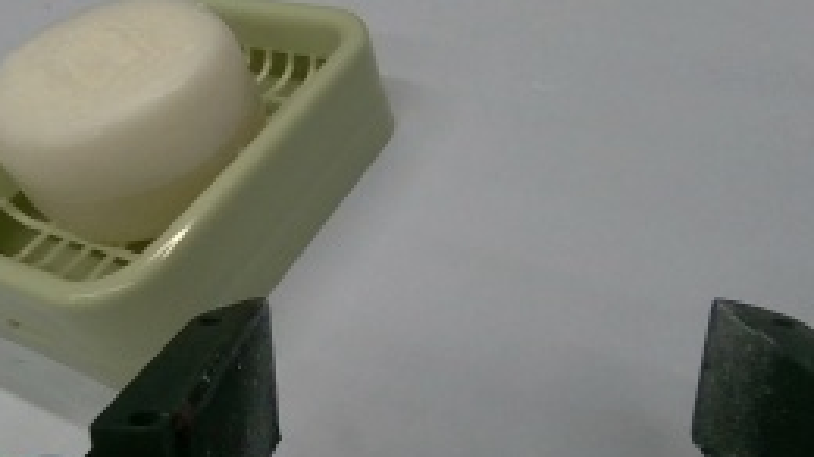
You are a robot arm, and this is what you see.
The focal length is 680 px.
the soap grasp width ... 6.4 cm
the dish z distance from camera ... 16.1 cm
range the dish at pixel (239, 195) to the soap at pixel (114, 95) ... 3.5 cm
